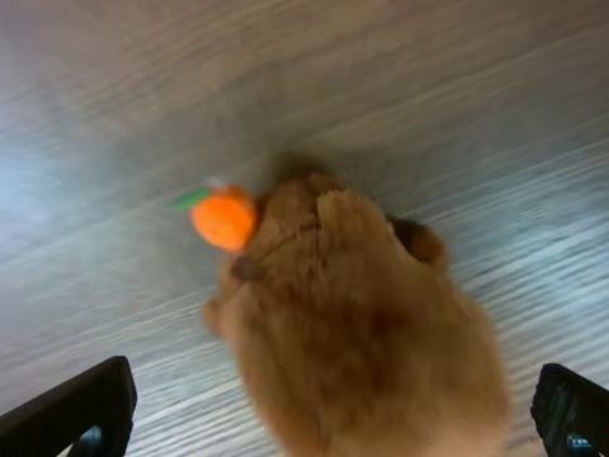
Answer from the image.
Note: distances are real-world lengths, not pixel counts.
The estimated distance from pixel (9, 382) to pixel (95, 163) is 12 cm.
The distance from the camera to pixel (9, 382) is 20 cm.
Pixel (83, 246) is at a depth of 18 cm.
